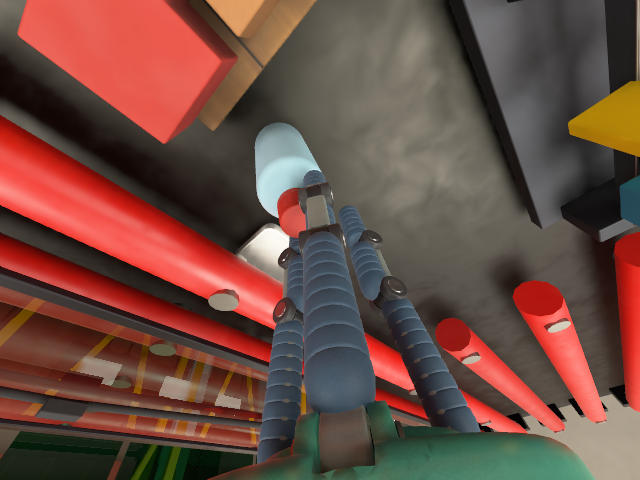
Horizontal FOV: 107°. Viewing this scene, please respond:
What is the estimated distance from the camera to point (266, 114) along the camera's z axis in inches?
9.98

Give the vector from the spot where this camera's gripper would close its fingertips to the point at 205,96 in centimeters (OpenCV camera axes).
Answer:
(-9.1, -9.4, 1.0)

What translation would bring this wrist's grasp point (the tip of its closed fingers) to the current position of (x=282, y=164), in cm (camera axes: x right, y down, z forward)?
(-2.9, -3.7, -0.1)

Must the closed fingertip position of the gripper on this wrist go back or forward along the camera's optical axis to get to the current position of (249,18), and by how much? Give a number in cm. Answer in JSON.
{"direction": "back", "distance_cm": 3.6}

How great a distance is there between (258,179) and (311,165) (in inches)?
1.65

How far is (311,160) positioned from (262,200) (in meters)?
0.049

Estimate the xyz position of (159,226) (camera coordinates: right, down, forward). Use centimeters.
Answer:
(-16.9, -1.4, 25.1)

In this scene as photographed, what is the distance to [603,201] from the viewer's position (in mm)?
288

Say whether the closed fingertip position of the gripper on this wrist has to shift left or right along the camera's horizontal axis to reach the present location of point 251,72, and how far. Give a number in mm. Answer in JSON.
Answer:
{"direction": "left", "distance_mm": 60}

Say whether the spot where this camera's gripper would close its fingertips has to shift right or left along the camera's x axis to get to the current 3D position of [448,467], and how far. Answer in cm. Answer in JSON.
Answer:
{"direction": "right", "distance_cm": 1.6}

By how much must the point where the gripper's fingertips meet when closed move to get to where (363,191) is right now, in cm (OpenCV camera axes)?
(5.7, -4.8, 14.6)

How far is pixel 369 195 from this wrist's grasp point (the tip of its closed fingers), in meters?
0.170

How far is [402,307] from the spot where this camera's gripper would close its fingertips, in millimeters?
86

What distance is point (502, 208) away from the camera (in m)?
0.358

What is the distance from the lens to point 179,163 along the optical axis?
278 mm

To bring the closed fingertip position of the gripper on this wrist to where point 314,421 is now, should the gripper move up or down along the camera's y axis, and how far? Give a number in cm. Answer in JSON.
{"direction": "down", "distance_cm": 5.1}

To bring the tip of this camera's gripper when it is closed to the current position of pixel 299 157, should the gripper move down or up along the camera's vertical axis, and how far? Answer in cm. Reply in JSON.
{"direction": "up", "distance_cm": 4.4}

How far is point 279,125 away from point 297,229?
13.9 centimetres

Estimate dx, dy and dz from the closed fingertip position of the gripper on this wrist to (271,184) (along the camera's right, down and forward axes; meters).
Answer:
(-0.037, -0.023, 0.000)

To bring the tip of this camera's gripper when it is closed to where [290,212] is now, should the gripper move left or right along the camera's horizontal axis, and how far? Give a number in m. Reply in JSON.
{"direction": "left", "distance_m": 0.021}
